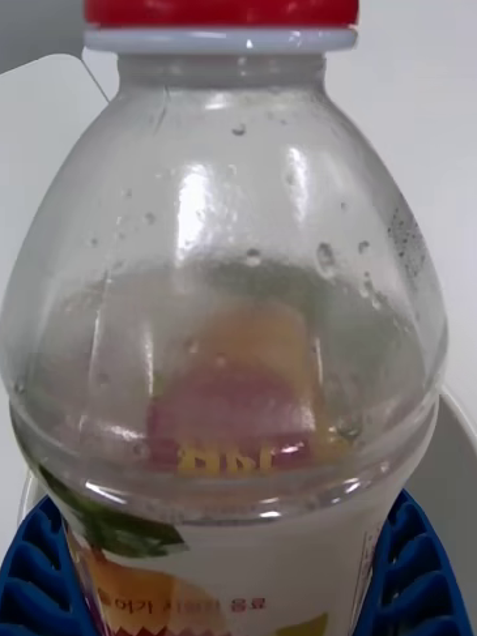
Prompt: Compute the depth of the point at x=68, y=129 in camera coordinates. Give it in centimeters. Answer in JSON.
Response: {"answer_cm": 61.5}

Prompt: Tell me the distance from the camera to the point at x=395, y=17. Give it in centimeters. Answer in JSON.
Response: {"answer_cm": 67.7}

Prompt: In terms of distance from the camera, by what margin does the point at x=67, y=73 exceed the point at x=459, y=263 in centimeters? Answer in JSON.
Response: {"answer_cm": 13.6}

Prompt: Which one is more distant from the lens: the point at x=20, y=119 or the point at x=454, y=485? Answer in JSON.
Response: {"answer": "point at x=20, y=119"}

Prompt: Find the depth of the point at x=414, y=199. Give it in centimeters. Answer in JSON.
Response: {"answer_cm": 55.6}

